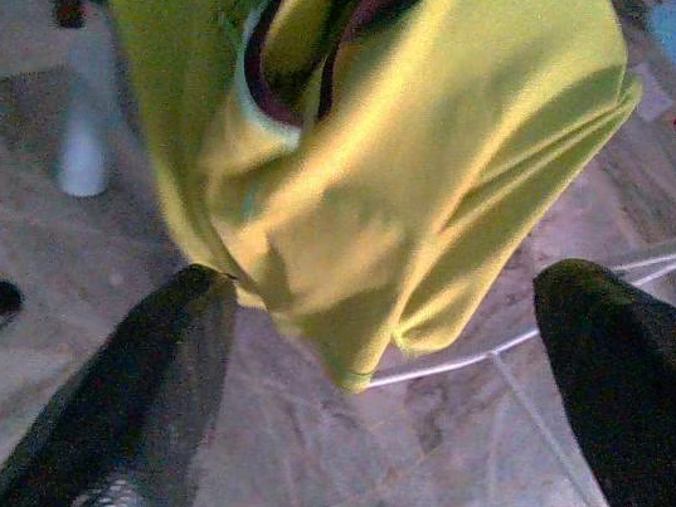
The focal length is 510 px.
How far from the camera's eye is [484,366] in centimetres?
97.4

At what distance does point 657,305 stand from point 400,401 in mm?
844

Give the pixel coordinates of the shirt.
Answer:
[426,165]

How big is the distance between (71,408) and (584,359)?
0.076m

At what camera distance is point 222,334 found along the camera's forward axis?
3.63 inches

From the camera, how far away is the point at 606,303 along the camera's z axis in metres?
0.077

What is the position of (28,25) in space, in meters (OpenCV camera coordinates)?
(-0.542, -0.400, 0.902)

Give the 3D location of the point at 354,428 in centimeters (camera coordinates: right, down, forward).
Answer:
(2.7, 28.3, 83.1)

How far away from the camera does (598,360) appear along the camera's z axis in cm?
7.9

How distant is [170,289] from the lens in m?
0.084

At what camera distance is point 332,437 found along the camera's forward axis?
0.811 meters

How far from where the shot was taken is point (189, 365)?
2.99 inches

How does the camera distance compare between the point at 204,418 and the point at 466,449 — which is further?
the point at 466,449

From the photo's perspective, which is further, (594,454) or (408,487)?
(408,487)

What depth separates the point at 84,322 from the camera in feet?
2.393

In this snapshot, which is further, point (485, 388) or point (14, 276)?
point (485, 388)

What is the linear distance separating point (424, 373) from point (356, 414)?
0.131 m

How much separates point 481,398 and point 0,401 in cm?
75.5
